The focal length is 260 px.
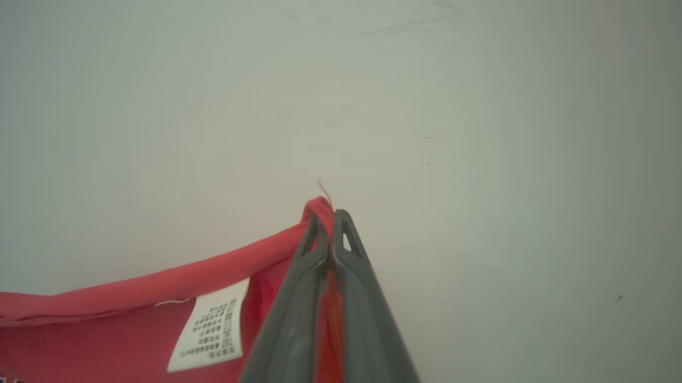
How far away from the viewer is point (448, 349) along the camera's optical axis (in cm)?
28.8

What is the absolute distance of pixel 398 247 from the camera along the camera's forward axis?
28.7cm

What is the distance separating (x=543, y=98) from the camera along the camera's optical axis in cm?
25.0

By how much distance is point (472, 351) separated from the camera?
28.6cm

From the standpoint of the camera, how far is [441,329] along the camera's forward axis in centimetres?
28.7

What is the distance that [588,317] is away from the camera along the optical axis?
268mm

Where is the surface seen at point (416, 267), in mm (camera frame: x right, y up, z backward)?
(81, -61, -286)

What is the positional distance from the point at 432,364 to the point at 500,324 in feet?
0.285

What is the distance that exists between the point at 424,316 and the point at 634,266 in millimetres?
218

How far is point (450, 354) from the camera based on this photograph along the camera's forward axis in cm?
28.9

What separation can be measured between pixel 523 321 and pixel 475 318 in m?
0.052

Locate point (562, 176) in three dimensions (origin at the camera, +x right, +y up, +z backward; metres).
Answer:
(0.222, 0.036, -0.257)

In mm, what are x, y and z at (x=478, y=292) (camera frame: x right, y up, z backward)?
(147, -88, -281)

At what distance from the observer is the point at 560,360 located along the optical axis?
27.7cm

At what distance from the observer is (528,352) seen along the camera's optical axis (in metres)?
0.281
